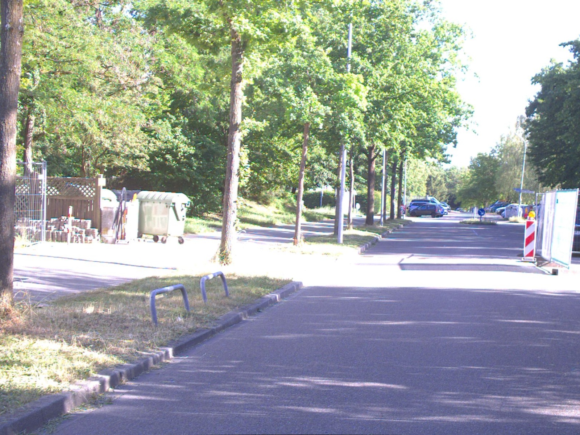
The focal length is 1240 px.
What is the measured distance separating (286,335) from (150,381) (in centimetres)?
395

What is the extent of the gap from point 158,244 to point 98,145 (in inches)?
439

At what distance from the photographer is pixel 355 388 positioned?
1045 cm

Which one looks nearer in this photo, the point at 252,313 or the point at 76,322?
the point at 76,322

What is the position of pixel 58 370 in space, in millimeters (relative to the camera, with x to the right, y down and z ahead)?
(-1840, 1208, 9899)

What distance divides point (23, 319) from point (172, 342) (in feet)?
4.87

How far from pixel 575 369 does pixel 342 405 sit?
10.5 feet

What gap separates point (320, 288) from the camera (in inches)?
882

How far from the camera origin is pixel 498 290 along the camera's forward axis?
22.3 m

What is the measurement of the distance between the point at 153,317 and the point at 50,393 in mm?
5359

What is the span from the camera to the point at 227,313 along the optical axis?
16.1m

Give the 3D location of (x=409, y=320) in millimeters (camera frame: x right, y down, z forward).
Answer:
(1569, 1352, 16315)

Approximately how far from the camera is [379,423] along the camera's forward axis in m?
8.79

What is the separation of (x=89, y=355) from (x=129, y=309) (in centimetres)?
442

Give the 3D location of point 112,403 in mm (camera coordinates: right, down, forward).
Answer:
(-1337, 1398, 9389)

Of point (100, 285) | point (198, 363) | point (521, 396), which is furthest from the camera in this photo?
point (100, 285)

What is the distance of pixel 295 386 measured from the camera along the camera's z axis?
34.4ft

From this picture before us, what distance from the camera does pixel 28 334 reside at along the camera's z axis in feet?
39.1

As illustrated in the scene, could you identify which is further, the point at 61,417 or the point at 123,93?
the point at 123,93

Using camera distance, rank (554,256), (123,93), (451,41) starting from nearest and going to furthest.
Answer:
1. (554,256)
2. (123,93)
3. (451,41)

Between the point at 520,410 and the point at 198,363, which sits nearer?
the point at 520,410

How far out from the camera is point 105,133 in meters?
37.3

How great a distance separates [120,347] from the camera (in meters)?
11.6
